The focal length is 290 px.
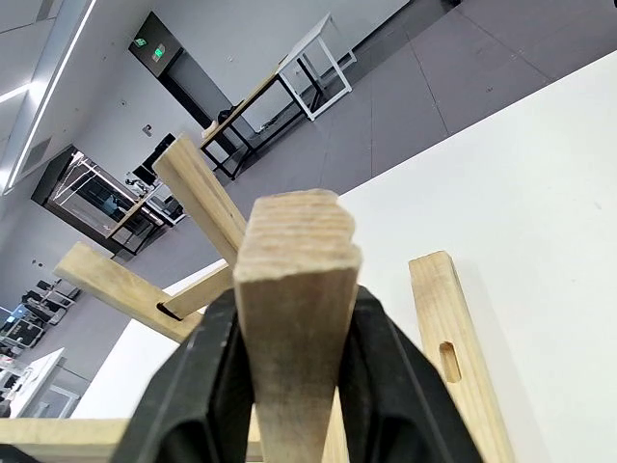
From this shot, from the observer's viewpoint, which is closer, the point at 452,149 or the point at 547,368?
the point at 547,368

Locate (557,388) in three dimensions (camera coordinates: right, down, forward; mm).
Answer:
(160, 85, 184)

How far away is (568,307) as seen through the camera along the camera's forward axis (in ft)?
0.679

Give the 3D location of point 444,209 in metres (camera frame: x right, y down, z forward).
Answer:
(0.161, -0.051, 0.337)

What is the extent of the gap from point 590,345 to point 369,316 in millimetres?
210

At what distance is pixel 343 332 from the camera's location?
6.5 centimetres

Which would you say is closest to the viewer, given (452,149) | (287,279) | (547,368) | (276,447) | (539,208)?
(287,279)

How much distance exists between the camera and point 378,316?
6.9cm

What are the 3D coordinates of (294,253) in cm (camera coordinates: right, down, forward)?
(-0.2, 0.0, 6.1)

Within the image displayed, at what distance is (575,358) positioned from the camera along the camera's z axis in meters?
0.187

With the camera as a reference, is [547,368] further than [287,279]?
Yes

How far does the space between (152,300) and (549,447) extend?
31.3cm

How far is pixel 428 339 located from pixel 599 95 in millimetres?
313

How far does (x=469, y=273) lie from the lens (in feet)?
0.882

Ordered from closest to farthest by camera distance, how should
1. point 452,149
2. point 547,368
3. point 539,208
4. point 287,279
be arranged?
1. point 287,279
2. point 547,368
3. point 539,208
4. point 452,149

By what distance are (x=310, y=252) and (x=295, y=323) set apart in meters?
0.016

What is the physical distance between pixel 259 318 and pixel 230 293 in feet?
0.061

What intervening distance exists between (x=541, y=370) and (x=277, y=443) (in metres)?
0.198

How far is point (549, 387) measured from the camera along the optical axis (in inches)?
7.36

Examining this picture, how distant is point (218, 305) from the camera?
0.240 feet

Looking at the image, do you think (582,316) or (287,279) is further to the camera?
(582,316)

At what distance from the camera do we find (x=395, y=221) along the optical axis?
37.9 centimetres

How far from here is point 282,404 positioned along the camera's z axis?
0.256 ft
